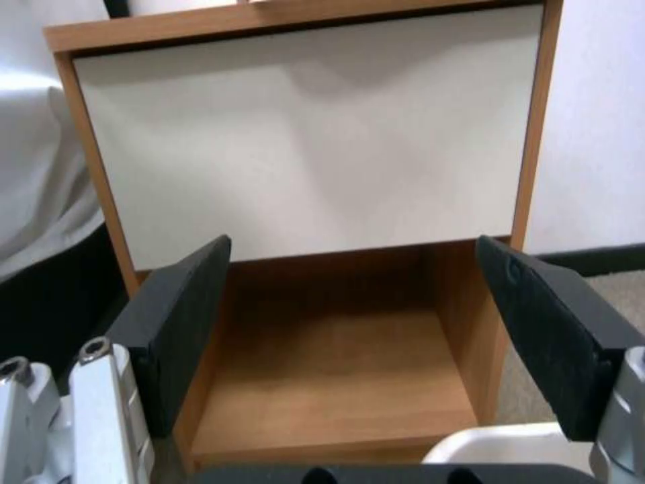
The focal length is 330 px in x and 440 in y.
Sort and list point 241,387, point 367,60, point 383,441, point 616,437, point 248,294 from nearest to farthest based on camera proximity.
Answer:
point 616,437 < point 367,60 < point 383,441 < point 241,387 < point 248,294

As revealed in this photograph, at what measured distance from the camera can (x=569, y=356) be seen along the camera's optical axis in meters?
0.082

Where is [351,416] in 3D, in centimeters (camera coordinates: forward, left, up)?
(43.9, -3.9, -17.5)

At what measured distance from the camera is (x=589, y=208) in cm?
65.6

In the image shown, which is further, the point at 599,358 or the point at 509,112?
the point at 509,112

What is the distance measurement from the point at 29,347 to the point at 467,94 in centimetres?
44.0

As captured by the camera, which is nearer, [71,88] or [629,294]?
[71,88]

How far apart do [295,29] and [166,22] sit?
0.295 ft

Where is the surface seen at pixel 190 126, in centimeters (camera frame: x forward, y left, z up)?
(26.8, 10.8, 7.1)

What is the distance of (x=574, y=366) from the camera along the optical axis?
0.264ft

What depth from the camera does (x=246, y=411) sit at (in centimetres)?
45.9

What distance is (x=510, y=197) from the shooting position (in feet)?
0.955

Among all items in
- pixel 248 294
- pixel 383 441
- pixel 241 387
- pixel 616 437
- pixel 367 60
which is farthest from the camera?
pixel 248 294

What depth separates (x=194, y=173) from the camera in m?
0.283

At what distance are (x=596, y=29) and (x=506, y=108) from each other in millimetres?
452

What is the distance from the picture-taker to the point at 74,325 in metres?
0.376

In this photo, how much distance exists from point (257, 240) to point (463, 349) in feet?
1.010

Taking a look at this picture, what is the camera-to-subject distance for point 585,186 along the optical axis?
2.096 feet

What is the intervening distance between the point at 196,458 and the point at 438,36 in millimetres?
453

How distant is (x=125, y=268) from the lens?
0.316m

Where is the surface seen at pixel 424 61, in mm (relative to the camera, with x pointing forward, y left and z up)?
(250, -78, 104)

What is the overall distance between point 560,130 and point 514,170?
0.432 metres

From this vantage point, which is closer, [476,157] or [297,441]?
[476,157]
